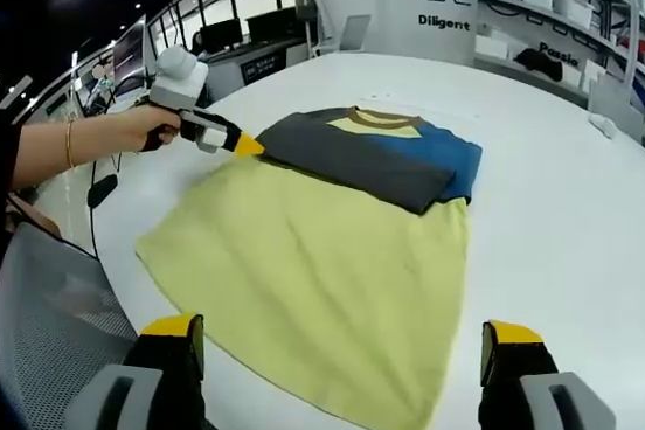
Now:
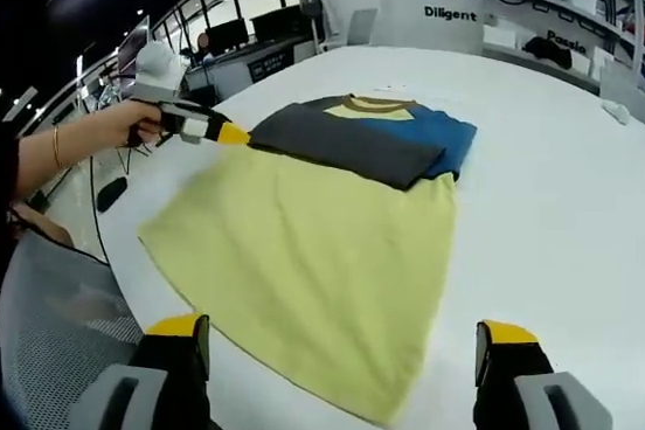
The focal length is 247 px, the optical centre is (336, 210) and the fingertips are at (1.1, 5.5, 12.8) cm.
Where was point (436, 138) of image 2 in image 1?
[446, 160]
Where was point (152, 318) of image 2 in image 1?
[147, 319]
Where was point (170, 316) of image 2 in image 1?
[164, 316]
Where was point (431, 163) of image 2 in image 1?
[444, 186]
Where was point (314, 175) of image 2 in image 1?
[325, 194]
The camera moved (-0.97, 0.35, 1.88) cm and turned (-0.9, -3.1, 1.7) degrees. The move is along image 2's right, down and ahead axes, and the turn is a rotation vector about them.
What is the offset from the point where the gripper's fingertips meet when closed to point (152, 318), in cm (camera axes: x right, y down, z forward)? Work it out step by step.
Same point in image 1: (147, 319)
Lens distortion: too large to triangulate
Depth by eye ≈ 18.2 cm
Right of the camera ≈ -18.8 cm
Down from the camera ≈ 11.1 cm
From the fingertips = (right, down, depth) − fingertips = (-18.8, 11.1, 18.2) − (1.1, 5.5, 12.8) = (-19.9, 5.6, 5.4) cm
Between the fingers? no
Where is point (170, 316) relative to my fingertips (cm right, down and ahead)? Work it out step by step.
Same point in image 1: (164, 316)
Lens distortion: too large to triangulate
Depth by eye ≈ 18.4 cm
Right of the camera ≈ -16.2 cm
Down from the camera ≈ 10.3 cm
From the fingertips = (right, down, depth) − fingertips = (-16.2, 10.3, 18.4) − (1.1, 5.5, 12.8) = (-17.3, 4.8, 5.6) cm
Between the fingers? no
